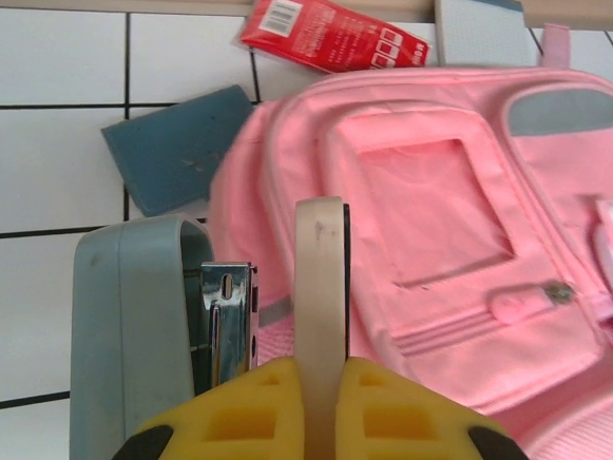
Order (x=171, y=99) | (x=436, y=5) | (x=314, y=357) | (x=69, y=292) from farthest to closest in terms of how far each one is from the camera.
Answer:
(x=436, y=5) → (x=171, y=99) → (x=69, y=292) → (x=314, y=357)

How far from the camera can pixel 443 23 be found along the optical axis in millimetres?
398

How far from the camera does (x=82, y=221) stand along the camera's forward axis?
0.896 feet

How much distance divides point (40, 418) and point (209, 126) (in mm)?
203

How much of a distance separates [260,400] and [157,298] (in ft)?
0.154

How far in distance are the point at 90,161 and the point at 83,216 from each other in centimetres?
4.2

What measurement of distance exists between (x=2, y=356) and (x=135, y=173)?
0.128 m

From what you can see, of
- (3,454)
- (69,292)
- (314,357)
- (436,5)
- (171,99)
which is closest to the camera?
(314,357)

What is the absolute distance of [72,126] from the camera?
0.983 ft

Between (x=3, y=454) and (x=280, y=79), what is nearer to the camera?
(x=3, y=454)

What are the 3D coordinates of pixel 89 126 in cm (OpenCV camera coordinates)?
(-15.7, -7.5, 30.2)

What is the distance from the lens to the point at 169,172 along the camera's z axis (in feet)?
0.910

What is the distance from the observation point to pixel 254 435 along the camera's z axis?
0.070 m

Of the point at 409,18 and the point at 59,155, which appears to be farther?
the point at 409,18

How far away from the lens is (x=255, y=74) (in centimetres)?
34.6

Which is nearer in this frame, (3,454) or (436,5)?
(3,454)

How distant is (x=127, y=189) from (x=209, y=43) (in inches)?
6.11

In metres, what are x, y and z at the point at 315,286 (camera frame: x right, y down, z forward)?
(0.002, 0.012, 0.092)

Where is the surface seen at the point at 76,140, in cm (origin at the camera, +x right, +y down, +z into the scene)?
(-16.2, -6.3, 29.6)

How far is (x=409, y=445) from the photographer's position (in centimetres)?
6.0

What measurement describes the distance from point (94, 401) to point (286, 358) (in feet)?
0.164

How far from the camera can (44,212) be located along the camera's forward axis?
0.890 feet

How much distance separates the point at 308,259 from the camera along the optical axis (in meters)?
0.094
